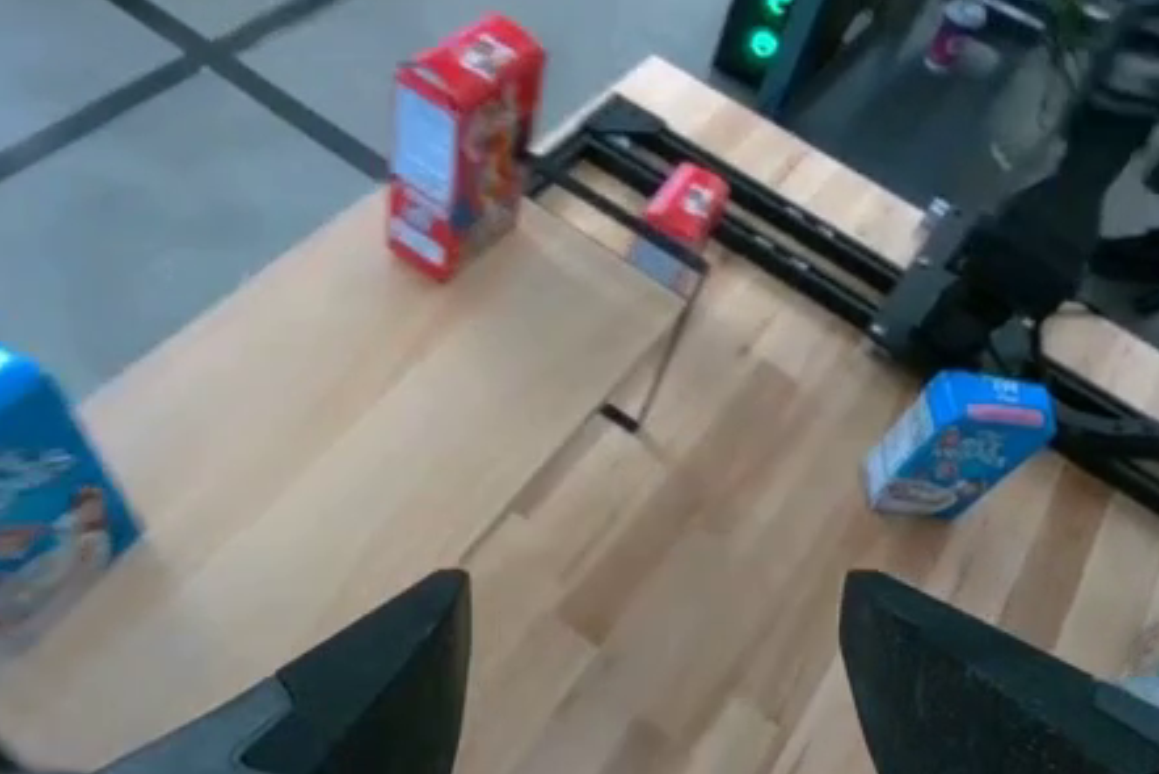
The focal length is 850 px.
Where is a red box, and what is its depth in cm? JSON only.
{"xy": [470, 85], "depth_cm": 40.1}
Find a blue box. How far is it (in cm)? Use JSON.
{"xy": [979, 421], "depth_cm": 55.4}
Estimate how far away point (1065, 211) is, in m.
0.594
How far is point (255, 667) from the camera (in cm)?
36.9
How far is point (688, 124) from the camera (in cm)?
84.1
